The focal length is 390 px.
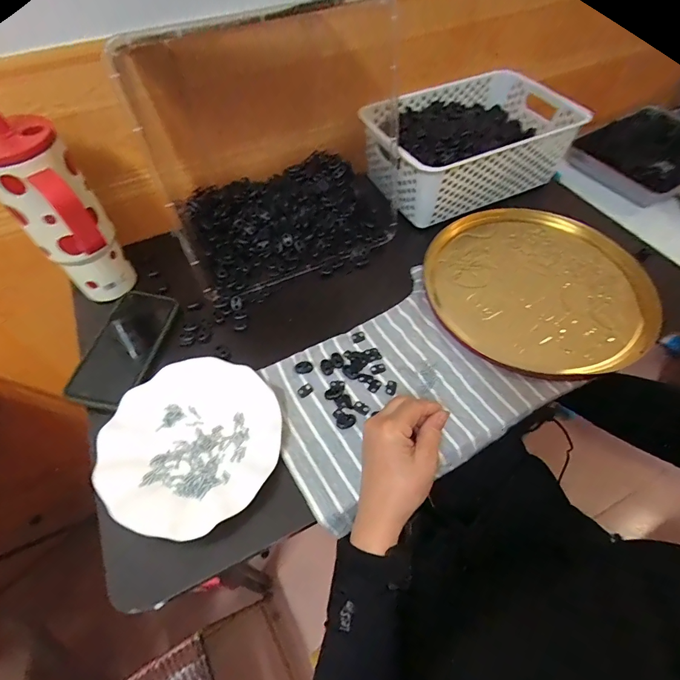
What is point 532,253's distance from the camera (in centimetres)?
58.0

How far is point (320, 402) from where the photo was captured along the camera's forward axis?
0.448 meters

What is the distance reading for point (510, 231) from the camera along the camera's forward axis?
60.5cm

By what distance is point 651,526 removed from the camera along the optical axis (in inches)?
43.36

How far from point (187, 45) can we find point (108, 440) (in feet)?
1.531

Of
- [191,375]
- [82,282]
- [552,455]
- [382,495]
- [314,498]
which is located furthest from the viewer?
[552,455]

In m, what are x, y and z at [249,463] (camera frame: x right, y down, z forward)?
(-0.093, 0.127, 0.401)

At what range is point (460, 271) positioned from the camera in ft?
1.818

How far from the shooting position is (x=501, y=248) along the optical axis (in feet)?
1.896

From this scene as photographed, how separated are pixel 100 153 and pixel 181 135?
0.105 meters

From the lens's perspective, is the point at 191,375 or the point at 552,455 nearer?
the point at 191,375

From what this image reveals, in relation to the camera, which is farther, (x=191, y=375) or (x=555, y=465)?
(x=555, y=465)

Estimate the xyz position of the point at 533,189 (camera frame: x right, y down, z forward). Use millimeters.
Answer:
(331, -258, 671)

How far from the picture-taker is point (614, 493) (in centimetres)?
109.4

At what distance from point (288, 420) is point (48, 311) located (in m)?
0.483

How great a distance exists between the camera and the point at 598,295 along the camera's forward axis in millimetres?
532

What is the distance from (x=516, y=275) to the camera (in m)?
0.553

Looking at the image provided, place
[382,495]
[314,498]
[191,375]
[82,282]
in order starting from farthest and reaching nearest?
[82,282], [191,375], [314,498], [382,495]

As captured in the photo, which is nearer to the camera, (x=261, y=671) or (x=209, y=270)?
(x=209, y=270)

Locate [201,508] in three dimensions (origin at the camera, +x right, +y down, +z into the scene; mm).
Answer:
(-133, 162, 377)

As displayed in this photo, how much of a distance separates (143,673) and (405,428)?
663 mm

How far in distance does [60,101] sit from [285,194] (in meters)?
0.287

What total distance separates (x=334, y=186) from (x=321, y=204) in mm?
41
